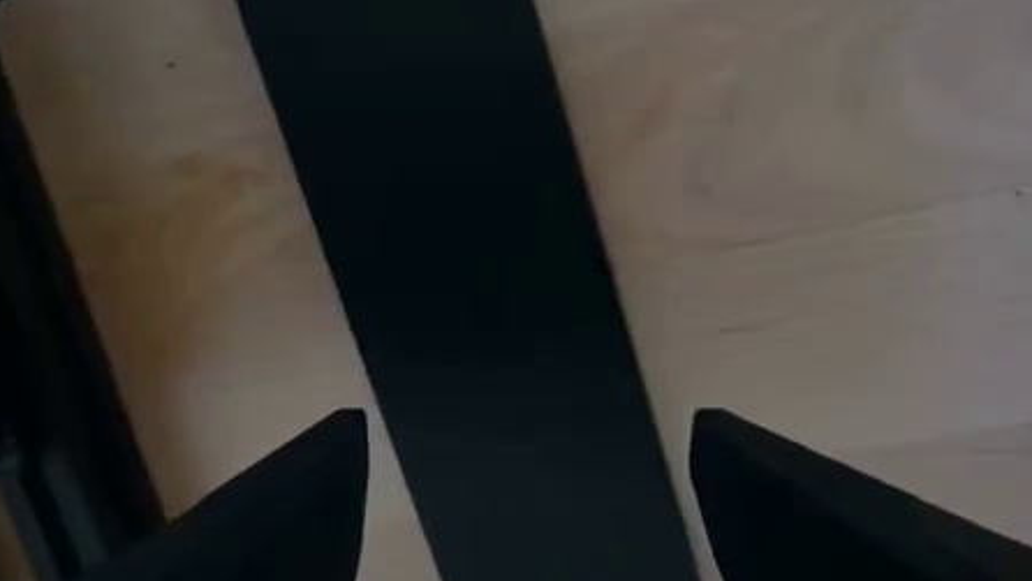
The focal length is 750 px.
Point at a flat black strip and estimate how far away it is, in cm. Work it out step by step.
Pixel: (440, 234)
Edges: (354, 336), (606, 264)
Size in the image = √((606 − 354)² + (336 − 264)²) = 262 px
Real size ≈ 5.2 cm
Depth = focal length × real size / size in the image = 750 × 5.2 / 262 = 14.9 cm
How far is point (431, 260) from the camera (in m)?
0.146
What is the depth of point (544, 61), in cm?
13.4
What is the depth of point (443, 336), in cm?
15.0
